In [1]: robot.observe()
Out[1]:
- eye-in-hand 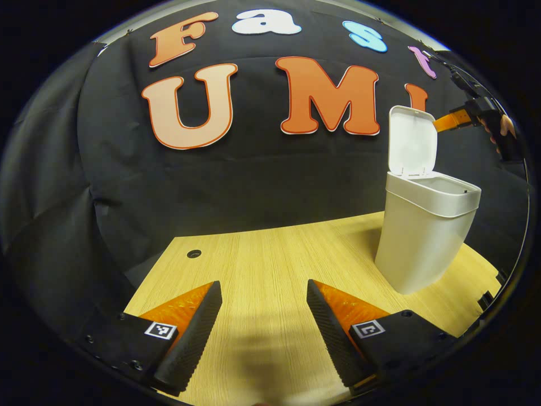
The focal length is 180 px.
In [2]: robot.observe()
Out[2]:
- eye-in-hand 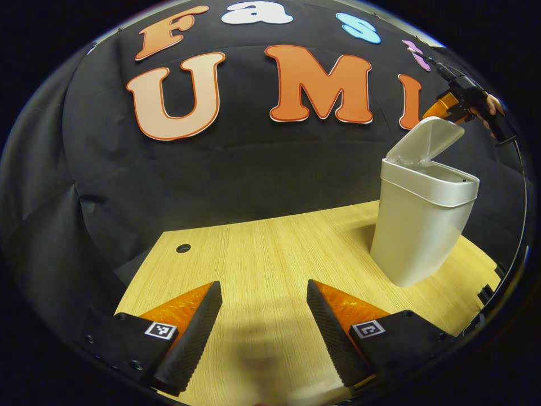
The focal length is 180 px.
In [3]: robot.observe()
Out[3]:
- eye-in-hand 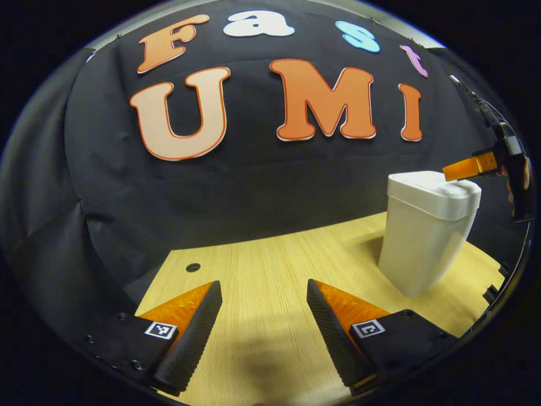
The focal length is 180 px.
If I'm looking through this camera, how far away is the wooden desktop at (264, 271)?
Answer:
51cm
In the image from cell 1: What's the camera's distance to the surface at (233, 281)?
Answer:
45cm
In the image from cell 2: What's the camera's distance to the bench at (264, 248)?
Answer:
53cm
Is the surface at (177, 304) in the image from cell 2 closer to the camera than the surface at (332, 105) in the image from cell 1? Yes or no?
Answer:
yes
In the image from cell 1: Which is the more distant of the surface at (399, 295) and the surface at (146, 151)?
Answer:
the surface at (146, 151)
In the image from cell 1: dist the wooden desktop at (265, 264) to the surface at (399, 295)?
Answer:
40cm
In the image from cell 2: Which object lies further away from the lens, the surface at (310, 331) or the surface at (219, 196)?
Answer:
the surface at (219, 196)
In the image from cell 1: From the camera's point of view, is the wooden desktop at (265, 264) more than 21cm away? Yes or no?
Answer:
yes
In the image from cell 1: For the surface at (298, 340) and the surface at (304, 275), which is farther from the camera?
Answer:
the surface at (304, 275)
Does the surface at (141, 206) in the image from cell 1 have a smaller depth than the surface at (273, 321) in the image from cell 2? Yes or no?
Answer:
no
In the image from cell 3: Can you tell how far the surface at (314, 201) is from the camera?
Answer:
62cm
